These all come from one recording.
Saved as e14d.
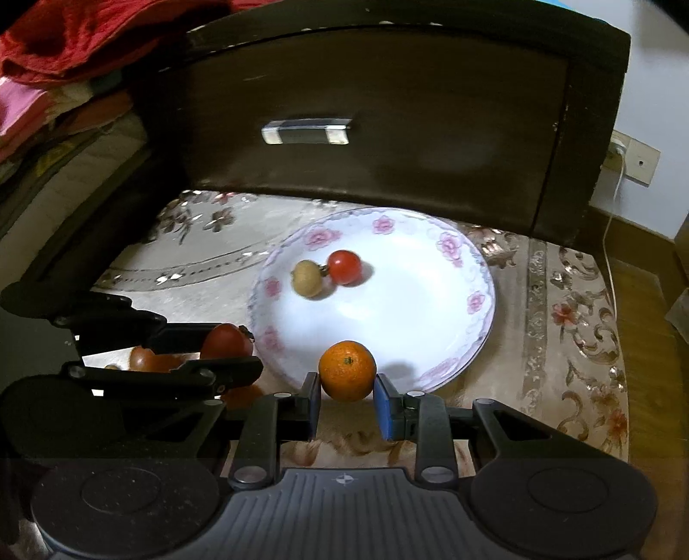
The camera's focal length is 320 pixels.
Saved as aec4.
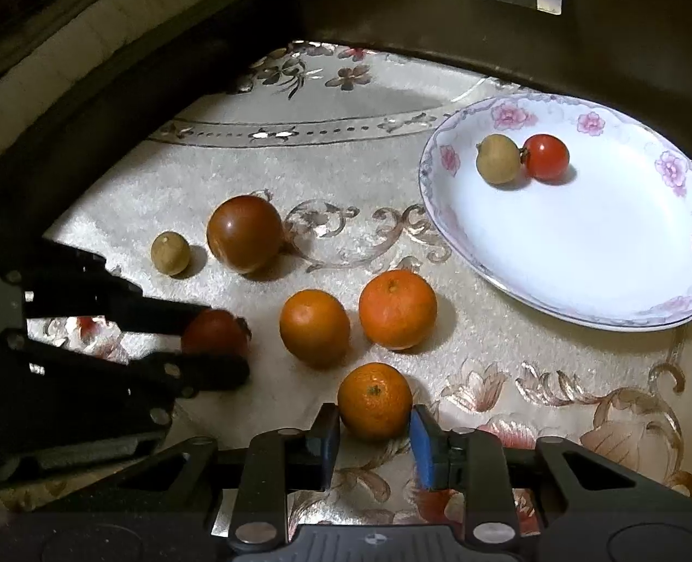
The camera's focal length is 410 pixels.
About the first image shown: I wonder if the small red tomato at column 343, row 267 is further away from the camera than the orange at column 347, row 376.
yes
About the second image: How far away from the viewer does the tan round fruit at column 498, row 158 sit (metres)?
0.21
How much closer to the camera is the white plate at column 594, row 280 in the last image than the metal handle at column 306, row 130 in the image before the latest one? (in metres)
0.09
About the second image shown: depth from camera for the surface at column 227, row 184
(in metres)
0.28
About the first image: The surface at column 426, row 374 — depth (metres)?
0.19
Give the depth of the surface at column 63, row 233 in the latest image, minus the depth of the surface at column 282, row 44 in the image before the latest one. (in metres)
0.07
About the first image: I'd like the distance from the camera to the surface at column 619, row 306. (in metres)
0.51
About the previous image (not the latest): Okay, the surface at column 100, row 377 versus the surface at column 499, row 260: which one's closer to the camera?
surface at column 100, row 377
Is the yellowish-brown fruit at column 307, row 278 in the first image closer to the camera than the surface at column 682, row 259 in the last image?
no
